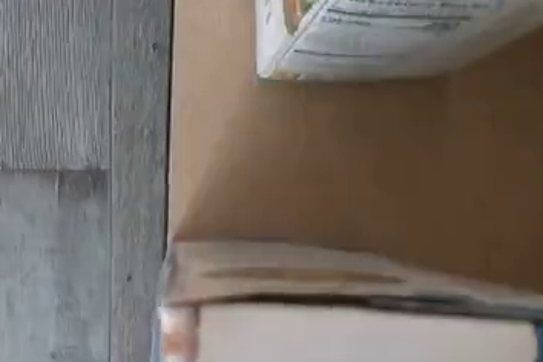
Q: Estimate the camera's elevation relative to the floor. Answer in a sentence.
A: The camera is at 39.7 centimeters.
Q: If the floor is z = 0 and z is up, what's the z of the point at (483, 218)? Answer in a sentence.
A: It's 8.0 centimeters up.
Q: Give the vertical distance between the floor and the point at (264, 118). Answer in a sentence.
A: It's 8.0 centimeters up.
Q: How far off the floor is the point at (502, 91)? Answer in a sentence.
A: It's 7.9 centimeters up.
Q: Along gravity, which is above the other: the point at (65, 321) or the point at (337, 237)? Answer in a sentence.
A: It's the point at (337, 237).
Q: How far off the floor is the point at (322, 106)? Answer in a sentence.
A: Its height is 8.0 centimeters.
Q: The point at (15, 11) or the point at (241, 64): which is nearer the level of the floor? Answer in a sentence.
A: The point at (15, 11) is lower.
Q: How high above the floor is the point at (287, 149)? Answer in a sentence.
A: Its height is 8.0 centimeters.
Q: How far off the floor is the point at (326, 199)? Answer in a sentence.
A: It's 8.0 centimeters up.
